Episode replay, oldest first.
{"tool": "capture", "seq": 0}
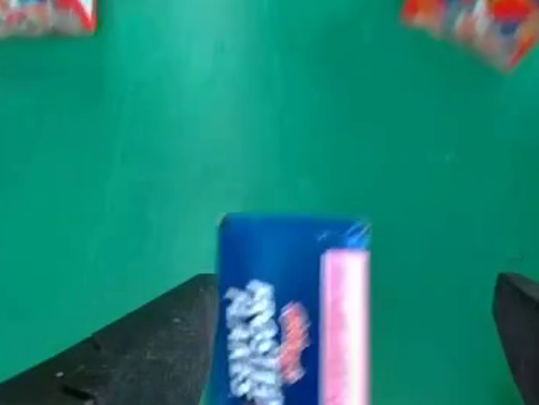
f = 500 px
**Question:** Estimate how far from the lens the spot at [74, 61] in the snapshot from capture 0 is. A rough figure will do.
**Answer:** 285 mm

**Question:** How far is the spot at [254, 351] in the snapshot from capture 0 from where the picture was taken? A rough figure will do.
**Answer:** 126 mm

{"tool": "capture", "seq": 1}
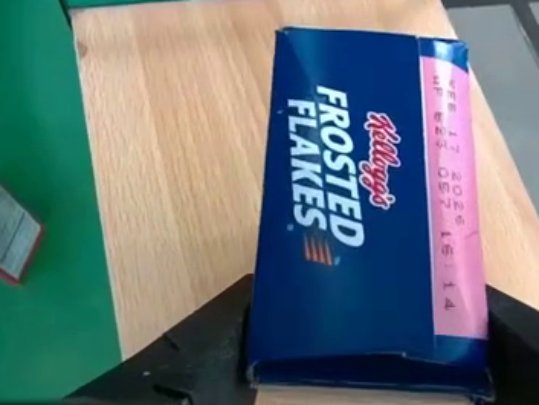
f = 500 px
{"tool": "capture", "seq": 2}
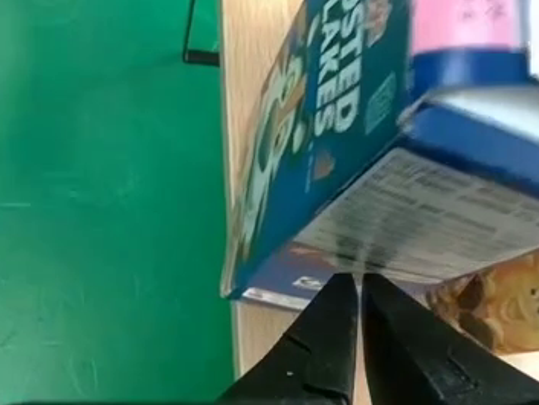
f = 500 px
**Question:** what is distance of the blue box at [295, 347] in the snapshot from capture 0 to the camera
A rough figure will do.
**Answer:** 126 mm

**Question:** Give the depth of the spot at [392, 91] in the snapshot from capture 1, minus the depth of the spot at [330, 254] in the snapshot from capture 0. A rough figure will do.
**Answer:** -39 mm

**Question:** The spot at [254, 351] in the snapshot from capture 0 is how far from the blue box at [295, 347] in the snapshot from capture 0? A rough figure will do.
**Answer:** 10 mm

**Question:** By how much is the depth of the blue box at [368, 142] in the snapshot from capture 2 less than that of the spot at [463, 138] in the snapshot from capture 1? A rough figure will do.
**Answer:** 21 mm

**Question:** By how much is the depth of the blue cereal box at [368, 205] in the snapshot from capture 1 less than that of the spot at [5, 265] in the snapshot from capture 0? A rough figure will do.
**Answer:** 173 mm

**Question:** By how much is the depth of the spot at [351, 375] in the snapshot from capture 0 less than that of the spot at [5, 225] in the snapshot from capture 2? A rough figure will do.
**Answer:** 173 mm

